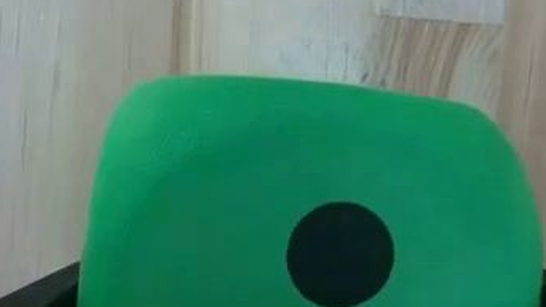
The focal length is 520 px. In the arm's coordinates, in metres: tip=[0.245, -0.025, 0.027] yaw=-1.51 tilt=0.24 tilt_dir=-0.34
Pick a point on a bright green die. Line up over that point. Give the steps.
Bright green die: pixel (310, 282)
Going straight down, the gripper lands at: (301, 274)
Gap right in the image ≈ -0.004 m
Gap up in the image ≈ 0.007 m
Image right, in the arm's axes = (cos(yaw), sin(yaw)) = (cos(-1.51), sin(-1.51)) = (0.061, -0.998)
Image up, in the arm's axes = (-sin(yaw), cos(yaw)) = (0.998, 0.061)
Move = gap right · image right + gap up · image up = -0.004 · (0.061, -0.998) + 0.007 · (0.998, 0.061) = (0.007, 0.004) m
New position = tip + move = (0.245, -0.025) + (0.007, 0.004) = (0.252, -0.021) m
Distance to move = √(0.007² + 0.004²) = 0.008 m
Already lined up (within 0.02 m)? 0.008 < 0.02, so yes
